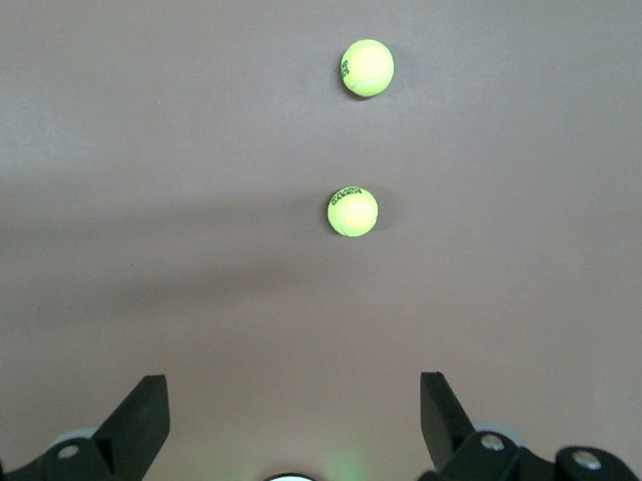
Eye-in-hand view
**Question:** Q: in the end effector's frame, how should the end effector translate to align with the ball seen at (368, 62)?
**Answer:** 0.070 metres right and 0.215 metres up

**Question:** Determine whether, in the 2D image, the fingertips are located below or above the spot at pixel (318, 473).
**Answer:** Above

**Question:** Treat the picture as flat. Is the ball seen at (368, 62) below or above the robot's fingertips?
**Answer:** Above

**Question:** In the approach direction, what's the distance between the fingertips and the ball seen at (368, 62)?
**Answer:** About 0.388 metres

